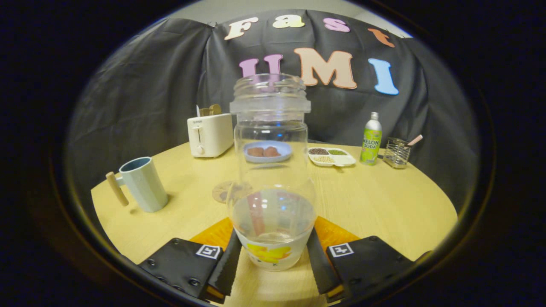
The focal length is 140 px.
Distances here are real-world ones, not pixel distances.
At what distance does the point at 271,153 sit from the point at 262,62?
0.969 meters

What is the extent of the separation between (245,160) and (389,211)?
0.297 meters

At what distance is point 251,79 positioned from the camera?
0.063 meters

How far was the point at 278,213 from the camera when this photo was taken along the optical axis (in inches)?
2.93

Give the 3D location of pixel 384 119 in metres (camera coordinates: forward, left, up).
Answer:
(0.579, -0.605, 0.254)

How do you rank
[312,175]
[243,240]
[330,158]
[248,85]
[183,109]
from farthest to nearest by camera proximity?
[183,109] > [330,158] > [312,175] > [243,240] > [248,85]

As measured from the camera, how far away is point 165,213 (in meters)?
0.194

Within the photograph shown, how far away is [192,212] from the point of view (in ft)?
0.706

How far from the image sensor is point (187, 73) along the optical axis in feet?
2.334

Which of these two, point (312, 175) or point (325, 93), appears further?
point (325, 93)

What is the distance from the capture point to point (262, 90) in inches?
2.48

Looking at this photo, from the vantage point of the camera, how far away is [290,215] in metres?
0.076

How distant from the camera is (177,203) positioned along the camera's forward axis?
233 mm

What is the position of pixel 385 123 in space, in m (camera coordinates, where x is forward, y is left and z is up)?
(0.582, -0.608, 0.226)

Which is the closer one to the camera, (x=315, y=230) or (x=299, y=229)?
(x=299, y=229)

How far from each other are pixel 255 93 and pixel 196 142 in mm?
485

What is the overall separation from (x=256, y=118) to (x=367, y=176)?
1.253ft

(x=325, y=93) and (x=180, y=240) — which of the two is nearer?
(x=180, y=240)

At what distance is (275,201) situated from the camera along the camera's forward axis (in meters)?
0.075

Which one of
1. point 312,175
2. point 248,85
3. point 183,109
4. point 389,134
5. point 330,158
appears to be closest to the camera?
point 248,85

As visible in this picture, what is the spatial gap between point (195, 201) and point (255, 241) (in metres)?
0.236

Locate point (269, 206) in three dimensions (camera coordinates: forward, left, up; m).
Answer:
(0.075, 0.004, -0.031)

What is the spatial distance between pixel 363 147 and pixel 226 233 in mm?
457
